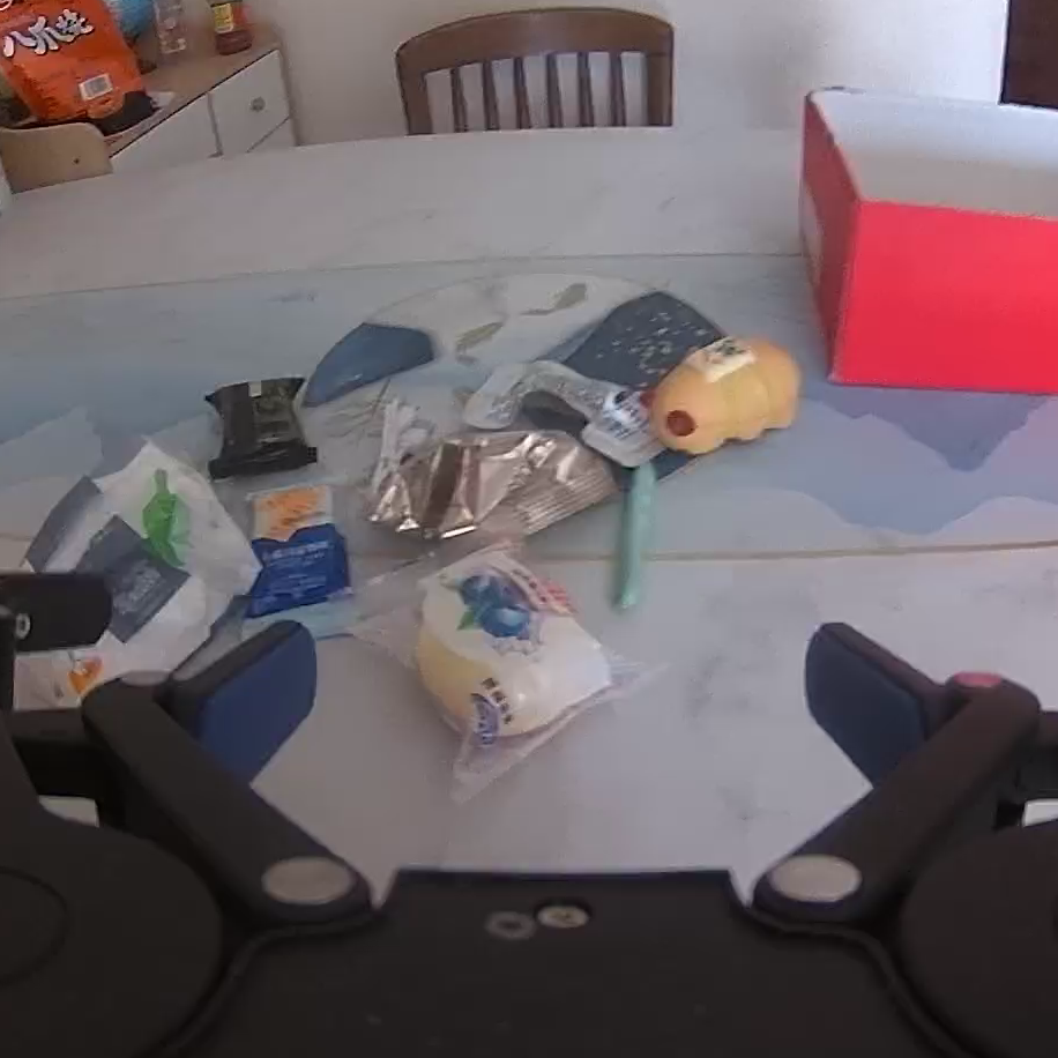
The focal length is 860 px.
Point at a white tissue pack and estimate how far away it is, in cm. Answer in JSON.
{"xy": [140, 556], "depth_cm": 30.5}
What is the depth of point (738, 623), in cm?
32.5
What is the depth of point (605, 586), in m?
0.348
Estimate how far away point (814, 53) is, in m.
1.318
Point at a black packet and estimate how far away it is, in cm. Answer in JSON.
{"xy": [255, 427], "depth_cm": 40.8}
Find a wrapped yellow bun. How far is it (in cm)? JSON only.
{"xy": [509, 660], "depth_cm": 26.7}
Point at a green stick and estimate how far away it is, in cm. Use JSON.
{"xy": [635, 538], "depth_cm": 35.5}
